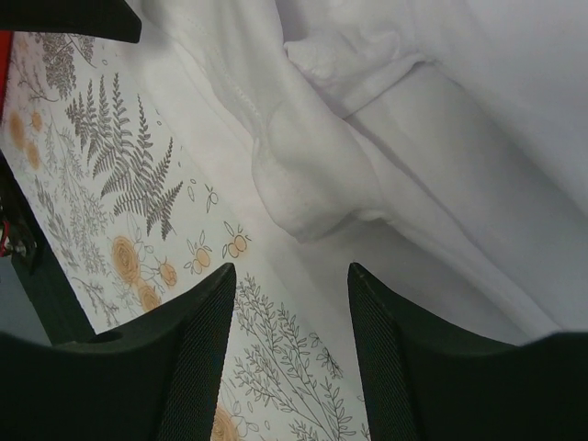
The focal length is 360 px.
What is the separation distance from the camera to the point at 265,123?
13.9cm

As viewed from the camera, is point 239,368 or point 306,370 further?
point 239,368

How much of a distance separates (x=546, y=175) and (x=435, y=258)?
4.7cm

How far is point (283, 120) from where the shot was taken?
0.426 feet

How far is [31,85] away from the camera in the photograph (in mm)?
331

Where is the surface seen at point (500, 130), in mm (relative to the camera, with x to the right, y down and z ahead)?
(70, -32, 122)

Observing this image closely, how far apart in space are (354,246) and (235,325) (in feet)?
0.334

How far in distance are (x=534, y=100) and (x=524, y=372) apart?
0.106 meters

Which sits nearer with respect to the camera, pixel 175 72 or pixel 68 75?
pixel 175 72

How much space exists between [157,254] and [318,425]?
0.513 feet

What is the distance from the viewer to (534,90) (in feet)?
0.373

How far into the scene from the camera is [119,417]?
0.057 meters

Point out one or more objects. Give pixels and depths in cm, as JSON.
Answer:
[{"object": "white t-shirt", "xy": [312, 188], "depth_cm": 13.5}]

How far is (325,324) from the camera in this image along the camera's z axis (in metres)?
0.182

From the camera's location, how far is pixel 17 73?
344 mm

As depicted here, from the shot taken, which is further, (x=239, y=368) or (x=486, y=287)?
(x=239, y=368)

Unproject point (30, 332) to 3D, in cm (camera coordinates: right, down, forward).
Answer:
(-35.2, 14.3, 47.6)

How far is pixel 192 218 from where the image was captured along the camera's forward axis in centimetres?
22.8
